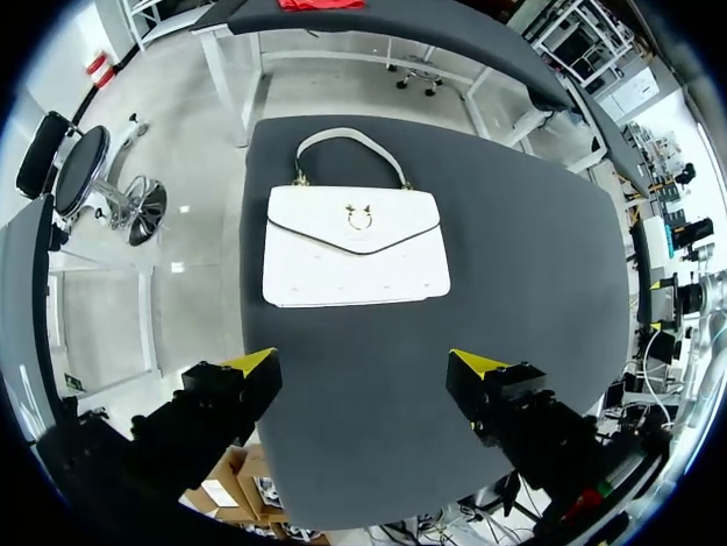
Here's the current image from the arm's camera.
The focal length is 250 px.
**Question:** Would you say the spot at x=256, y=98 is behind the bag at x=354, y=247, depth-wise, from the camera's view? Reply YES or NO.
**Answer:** YES

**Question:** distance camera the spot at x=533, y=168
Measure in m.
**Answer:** about 0.424 meters

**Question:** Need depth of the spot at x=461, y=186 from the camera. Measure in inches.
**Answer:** about 14.3 inches

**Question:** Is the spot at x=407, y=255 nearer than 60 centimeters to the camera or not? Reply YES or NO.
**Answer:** YES

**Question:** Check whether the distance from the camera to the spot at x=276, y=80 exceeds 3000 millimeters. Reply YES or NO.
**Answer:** NO

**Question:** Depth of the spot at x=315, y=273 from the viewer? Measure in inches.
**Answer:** about 9.3 inches

